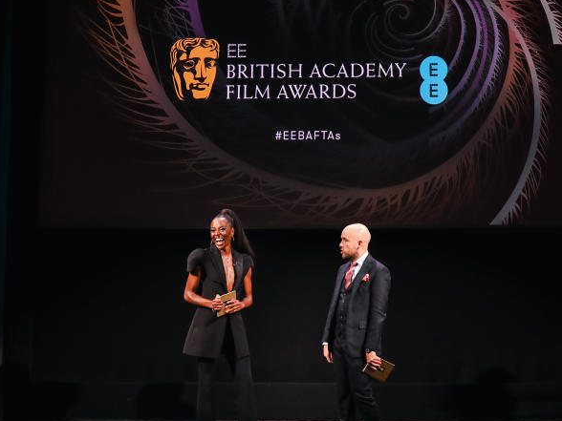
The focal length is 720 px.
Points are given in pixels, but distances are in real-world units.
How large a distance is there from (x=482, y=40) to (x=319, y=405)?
9.66 feet

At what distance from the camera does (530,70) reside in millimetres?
5238

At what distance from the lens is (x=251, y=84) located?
17.6 ft

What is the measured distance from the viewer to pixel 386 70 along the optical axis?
5314 millimetres

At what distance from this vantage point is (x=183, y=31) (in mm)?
5394

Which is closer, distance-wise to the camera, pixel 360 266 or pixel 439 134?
pixel 360 266

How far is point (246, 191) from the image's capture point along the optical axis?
530 centimetres

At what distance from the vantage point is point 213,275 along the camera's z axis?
411cm

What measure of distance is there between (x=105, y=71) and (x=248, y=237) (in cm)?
166

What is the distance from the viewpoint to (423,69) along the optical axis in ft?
17.4

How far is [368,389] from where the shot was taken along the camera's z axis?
3.91m

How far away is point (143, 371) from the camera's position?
5546 millimetres

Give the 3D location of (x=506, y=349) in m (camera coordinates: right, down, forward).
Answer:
(1.69, 1.04, 5.43)

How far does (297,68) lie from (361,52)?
49 centimetres

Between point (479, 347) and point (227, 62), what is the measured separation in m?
2.85

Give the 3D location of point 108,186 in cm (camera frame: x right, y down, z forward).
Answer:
(-127, -18, 537)

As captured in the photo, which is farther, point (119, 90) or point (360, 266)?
point (119, 90)

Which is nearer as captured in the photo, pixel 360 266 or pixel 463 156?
pixel 360 266

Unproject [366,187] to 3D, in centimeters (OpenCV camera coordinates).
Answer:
(62, -17, 525)

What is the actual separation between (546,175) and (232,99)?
2357mm

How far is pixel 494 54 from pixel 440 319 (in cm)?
202
